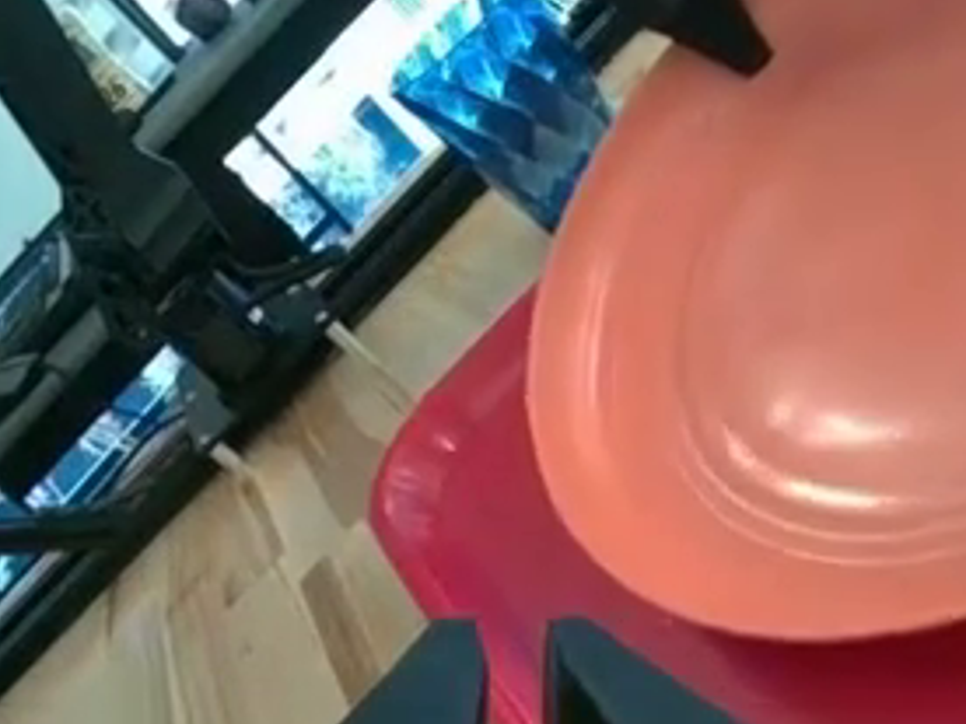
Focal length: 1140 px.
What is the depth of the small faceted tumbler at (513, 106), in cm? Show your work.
Real span ≈ 7.2 cm
Endpoints: (466, 155), (572, 48)
Span in pixels = √((572 - 466)² + (155 - 48)²) = 151 px
Depth = focal length · real span / span in pixels = 1140 · 7.2 / 151 = 54.4 cm
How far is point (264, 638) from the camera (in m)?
0.533
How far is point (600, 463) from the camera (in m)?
0.350
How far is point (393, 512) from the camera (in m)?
0.477
